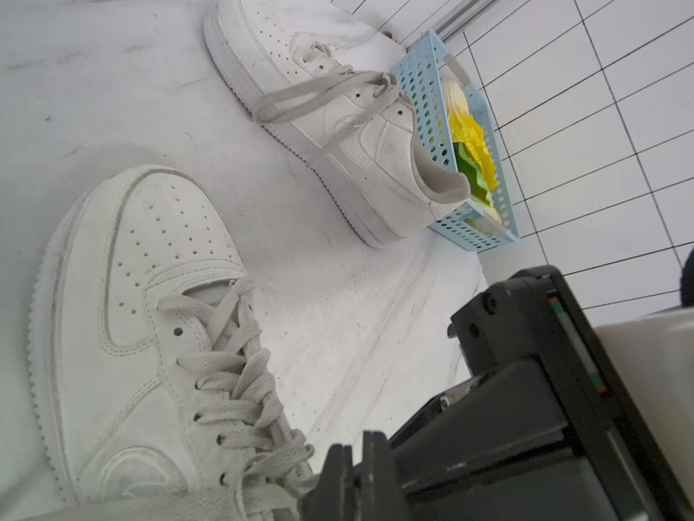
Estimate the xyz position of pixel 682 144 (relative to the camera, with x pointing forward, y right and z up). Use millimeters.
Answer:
(496, 461, 150)

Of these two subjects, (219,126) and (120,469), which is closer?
(120,469)

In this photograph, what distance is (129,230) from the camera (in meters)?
0.171

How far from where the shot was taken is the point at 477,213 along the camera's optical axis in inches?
17.87

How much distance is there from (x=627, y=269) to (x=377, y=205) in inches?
17.87

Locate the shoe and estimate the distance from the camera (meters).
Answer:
(145,321), 0.158 meters

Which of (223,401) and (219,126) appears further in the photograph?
(219,126)

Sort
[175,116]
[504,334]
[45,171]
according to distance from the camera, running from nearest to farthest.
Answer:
[504,334], [45,171], [175,116]

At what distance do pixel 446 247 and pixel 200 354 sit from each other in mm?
463

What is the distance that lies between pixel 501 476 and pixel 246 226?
0.791 ft

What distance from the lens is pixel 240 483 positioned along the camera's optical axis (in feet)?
0.435

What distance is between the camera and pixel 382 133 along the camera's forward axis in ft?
1.014

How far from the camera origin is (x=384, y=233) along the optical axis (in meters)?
0.377

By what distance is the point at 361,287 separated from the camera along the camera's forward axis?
1.233 feet

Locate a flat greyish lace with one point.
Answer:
[145, 506]

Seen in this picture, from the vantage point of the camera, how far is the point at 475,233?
1.736 ft

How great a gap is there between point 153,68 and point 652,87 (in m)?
0.634

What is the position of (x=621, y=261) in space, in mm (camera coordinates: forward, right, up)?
(557, 425, -1)

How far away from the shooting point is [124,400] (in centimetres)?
14.6
